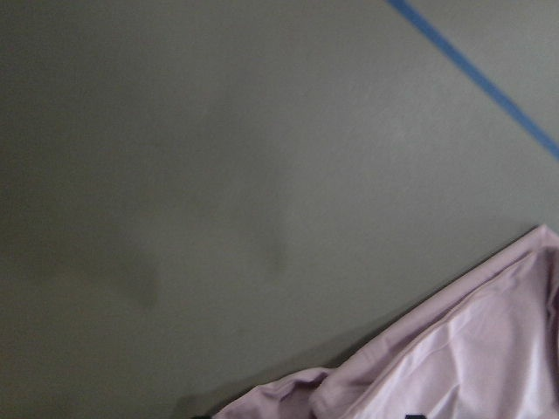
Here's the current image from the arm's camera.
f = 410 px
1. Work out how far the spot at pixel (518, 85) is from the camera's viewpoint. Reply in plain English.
The spot at pixel (518, 85) sits about 28.3 cm away.
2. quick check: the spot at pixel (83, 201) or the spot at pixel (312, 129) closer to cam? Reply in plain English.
Closer: the spot at pixel (83, 201)
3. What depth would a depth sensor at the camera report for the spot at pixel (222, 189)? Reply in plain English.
Looks like 22.0 cm.
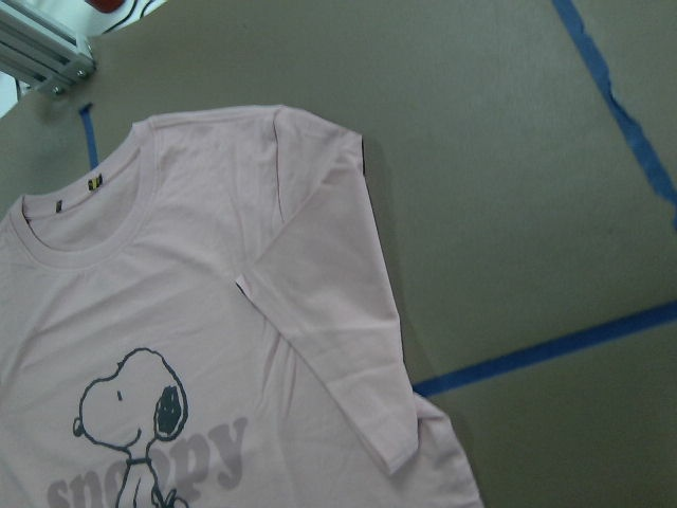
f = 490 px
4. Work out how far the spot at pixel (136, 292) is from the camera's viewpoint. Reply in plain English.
The spot at pixel (136, 292) sits about 41.0 cm away.
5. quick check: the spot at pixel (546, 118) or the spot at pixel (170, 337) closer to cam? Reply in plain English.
Closer: the spot at pixel (546, 118)
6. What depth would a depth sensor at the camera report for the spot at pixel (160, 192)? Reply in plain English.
Looks like 42.0 cm.
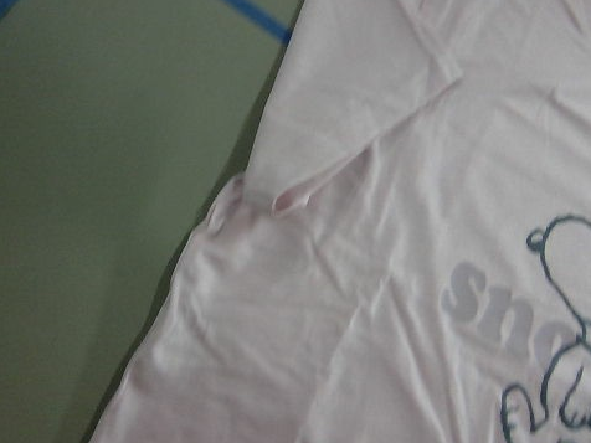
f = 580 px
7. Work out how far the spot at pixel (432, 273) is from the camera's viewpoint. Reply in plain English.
The spot at pixel (432, 273) sits about 35.2 cm away.
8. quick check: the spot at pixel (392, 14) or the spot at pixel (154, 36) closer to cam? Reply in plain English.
Closer: the spot at pixel (154, 36)
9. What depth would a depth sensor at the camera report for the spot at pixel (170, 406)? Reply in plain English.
Looks like 28.8 cm.
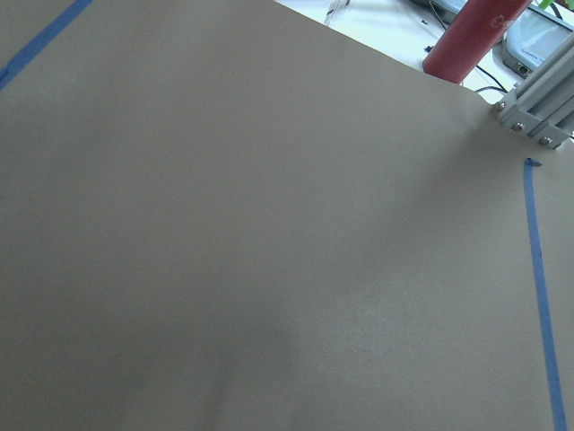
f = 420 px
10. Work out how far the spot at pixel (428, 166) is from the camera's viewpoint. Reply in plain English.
The spot at pixel (428, 166) sits about 34.5 cm away.
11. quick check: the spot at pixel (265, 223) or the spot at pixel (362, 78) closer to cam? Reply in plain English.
Closer: the spot at pixel (265, 223)
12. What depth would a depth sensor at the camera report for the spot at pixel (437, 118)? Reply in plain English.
Looks like 38.4 cm.
